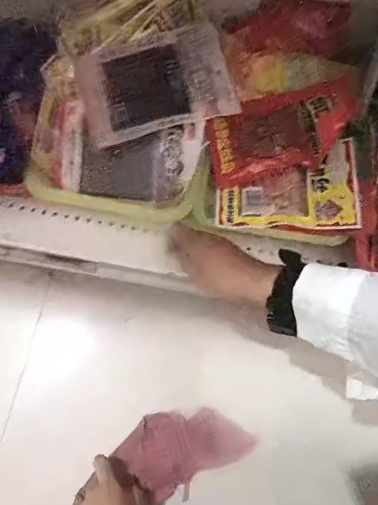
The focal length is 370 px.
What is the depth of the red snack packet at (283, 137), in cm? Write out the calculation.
Opposite edges: (212, 160), (357, 111)
True size ≈ 17.8 cm
Size in pixels = √((357 − 212)² + (160 − 111)²) = 153 px
Depth = focal length × true size / size in pixels = 370 × 17.8 / 153 = 43.0 cm
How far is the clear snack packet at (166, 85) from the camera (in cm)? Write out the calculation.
Opposite edges: (83, 104), (227, 66)
True size ≈ 17.9 cm
Size in pixels = √((227 − 83)² + (104 − 66)²) = 149 px
Depth = focal length × true size / size in pixels = 370 × 17.9 / 149 = 44.4 cm
